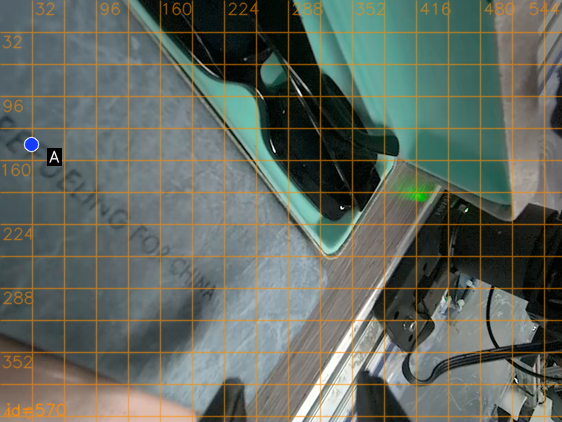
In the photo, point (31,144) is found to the left of the gripper.
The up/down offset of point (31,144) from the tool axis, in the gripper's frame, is 67 mm up.
